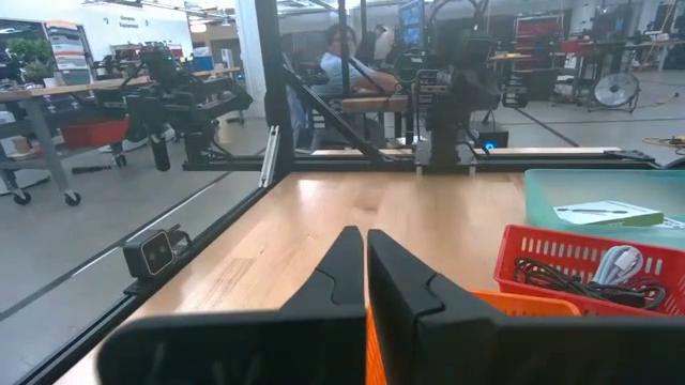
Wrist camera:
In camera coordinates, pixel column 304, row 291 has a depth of 0.065 meters.
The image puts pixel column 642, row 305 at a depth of 0.269 meters.
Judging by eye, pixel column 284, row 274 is 0.424 meters from the camera.
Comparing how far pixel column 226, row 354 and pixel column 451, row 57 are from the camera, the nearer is pixel column 226, row 354.
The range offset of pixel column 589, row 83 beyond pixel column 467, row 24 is 3.357 meters.
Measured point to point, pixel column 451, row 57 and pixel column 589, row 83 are 4.402 meters apart.
